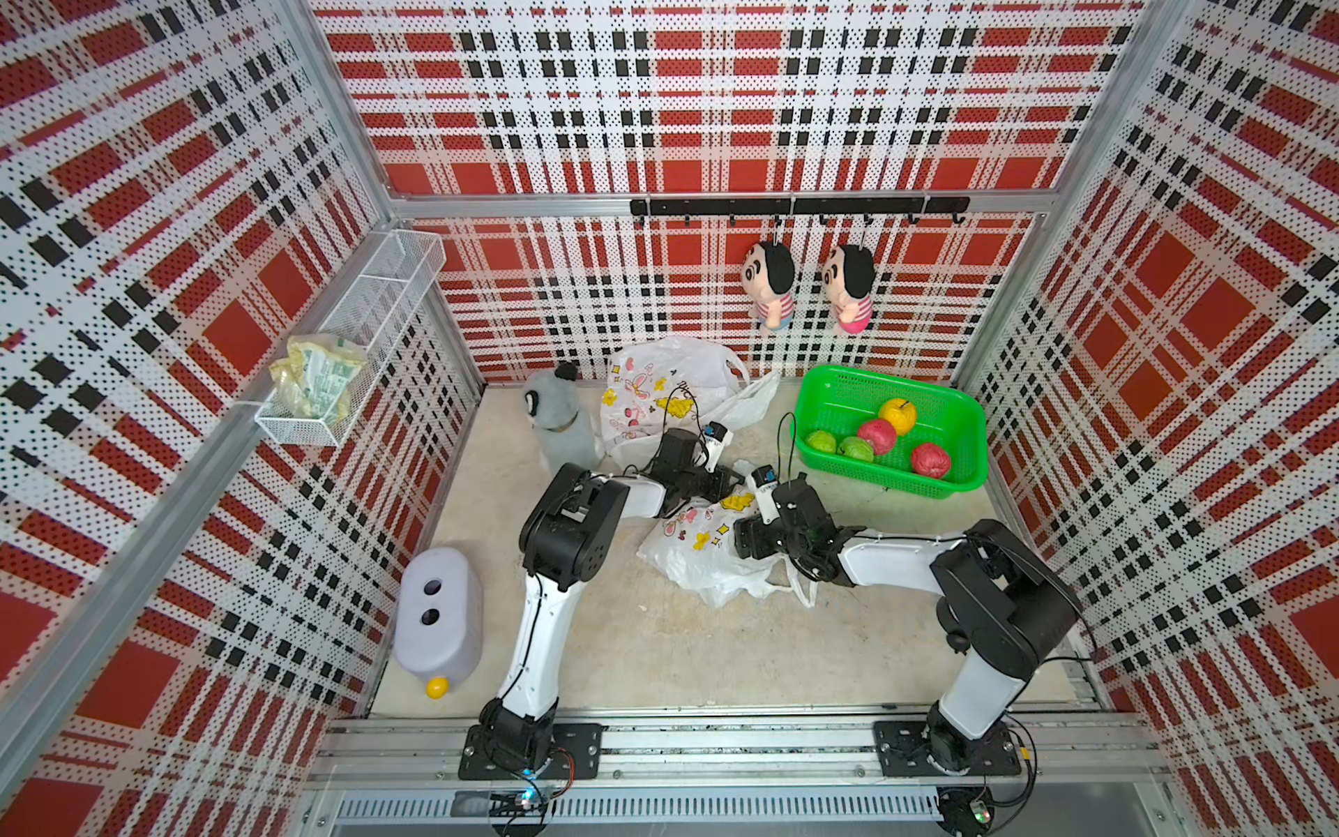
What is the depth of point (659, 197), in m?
0.92
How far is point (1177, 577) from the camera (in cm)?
71.9
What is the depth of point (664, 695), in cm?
80.2
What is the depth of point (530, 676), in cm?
63.1
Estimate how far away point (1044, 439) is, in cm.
98.9
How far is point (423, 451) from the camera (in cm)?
105.4
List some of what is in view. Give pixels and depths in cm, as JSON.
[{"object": "black hook rail", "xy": [911, 208], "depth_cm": 90.3}, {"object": "blue-dressed hanging doll", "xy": [768, 269], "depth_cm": 92.5}, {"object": "pink-dressed hanging doll", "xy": [849, 274], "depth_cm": 94.0}]
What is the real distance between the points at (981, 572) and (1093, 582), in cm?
51.3
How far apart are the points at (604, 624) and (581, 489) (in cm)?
33.0
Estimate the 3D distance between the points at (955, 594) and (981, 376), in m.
0.87
